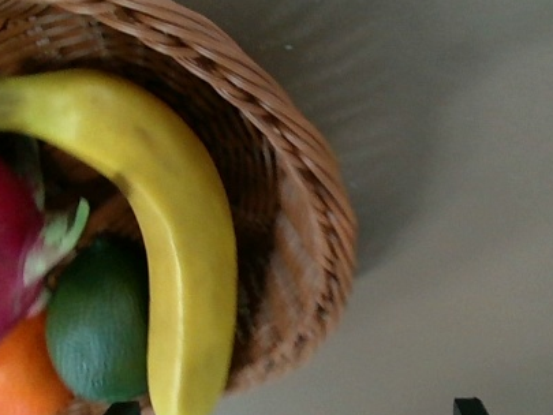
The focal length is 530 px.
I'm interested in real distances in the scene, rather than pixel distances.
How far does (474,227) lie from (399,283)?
5.8cm

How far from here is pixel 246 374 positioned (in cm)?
28.2

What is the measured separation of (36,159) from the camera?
0.264 meters

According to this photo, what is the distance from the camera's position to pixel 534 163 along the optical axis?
0.245 meters

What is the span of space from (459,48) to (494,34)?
0.050ft

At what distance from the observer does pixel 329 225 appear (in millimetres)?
208

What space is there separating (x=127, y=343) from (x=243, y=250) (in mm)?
74

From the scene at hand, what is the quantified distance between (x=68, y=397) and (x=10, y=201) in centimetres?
14.5

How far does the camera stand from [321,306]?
9.50 inches

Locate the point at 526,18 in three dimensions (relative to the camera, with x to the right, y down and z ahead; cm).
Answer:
(10.2, -7.7, 20.6)

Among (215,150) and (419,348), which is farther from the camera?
(419,348)

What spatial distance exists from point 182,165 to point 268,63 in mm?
60

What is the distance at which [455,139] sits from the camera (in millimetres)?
244

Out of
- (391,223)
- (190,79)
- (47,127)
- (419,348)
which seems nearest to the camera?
(47,127)

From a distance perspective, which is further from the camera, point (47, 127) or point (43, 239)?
point (43, 239)

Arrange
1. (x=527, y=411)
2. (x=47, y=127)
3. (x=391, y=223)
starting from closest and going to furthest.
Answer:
1. (x=47, y=127)
2. (x=391, y=223)
3. (x=527, y=411)

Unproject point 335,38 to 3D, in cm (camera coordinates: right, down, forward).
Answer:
(2.5, -7.2, 22.4)

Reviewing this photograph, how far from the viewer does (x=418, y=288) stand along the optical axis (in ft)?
1.003

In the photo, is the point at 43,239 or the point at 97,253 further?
the point at 97,253

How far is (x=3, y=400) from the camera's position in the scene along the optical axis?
298 millimetres

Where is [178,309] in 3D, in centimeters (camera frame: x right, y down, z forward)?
(-4.3, 4.6, 24.2)

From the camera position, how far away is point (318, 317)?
0.245m

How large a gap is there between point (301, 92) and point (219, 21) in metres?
0.046
